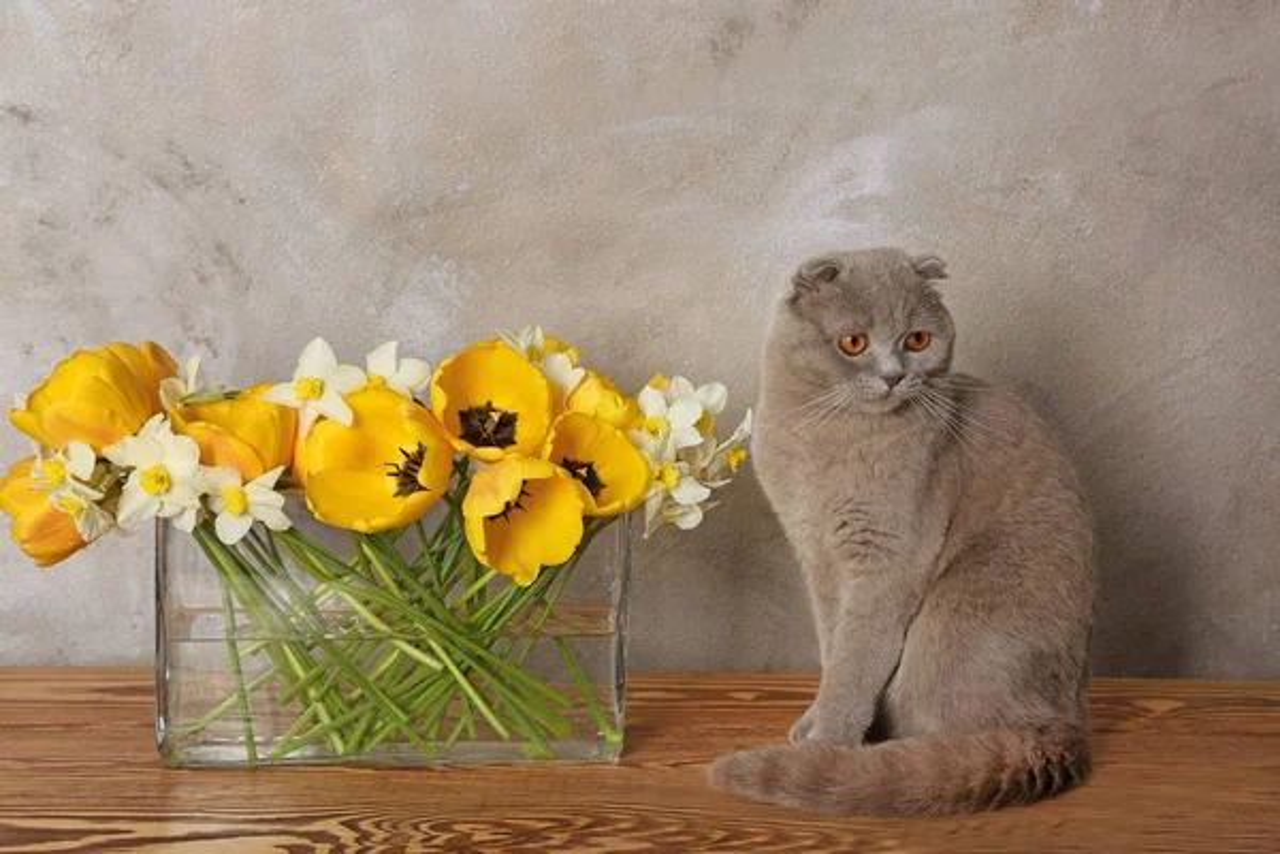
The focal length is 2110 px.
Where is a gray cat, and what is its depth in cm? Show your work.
Location: (920, 558)
Opposite edges: (865, 250), (963, 810)
Span in pixels = sqrt((963 - 865)^2 + (810 - 250)^2) = 569 px
Physical span ≈ 36.3 cm
Depth = focal length * physical span / span in pixels = 2110 * 36.3 / 569 = 134.6 cm
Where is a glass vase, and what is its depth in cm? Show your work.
Location: (382, 652)
Opposite edges: (156, 643), (621, 660)
Span in pixels = sqrt((621 - 156)^2 + (660 - 643)^2) = 465 px
Physical span ≈ 28.2 cm
Depth = focal length * physical span / span in pixels = 2110 * 28.2 / 465 = 128.0 cm
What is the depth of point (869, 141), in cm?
150.0
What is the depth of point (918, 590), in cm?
134.4
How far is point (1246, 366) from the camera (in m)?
1.530
